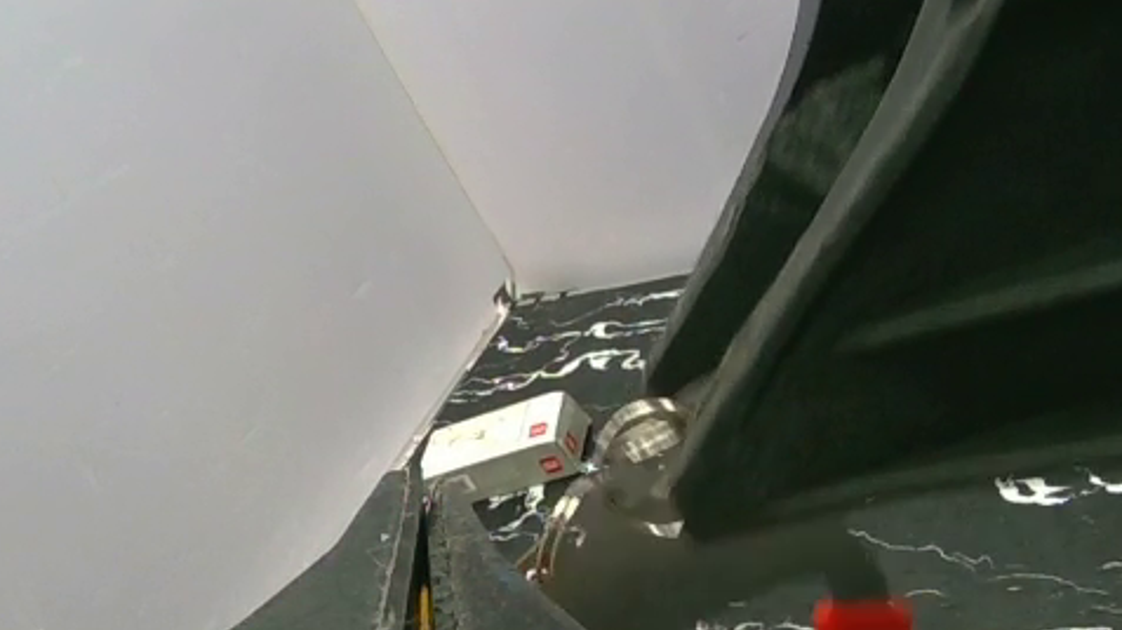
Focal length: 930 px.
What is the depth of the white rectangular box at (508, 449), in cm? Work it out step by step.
Physical span: about 11.8 cm
Endpoints: (425, 475), (589, 425)
Span in pixels = sqrt((589 - 425)^2 + (475 - 425)^2) = 171 px
Distance = focal length * physical span / span in pixels = 930 * 11.8 / 171 = 64.2 cm
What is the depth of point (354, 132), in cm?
78.6
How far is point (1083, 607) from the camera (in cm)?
36.2
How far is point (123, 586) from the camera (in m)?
0.604
